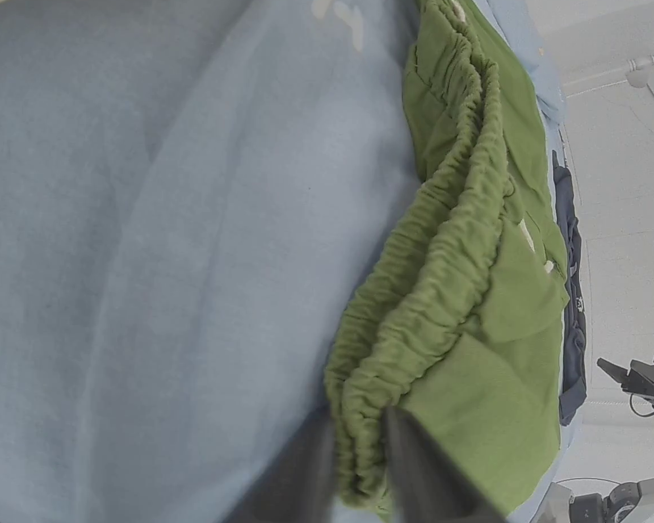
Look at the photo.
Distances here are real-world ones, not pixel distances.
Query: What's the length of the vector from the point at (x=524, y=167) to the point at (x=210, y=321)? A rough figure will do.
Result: approx. 21 centimetres
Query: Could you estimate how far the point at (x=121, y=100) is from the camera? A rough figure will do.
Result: approx. 6 centimetres
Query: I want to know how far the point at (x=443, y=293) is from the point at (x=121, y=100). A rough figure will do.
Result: approx. 10 centimetres
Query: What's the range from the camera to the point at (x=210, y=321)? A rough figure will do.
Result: approx. 7 centimetres
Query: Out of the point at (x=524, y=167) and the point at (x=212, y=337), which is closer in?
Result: the point at (x=212, y=337)
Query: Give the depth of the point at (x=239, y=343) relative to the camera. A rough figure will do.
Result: approx. 7 centimetres
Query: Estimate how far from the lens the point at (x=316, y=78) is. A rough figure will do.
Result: approx. 10 centimetres
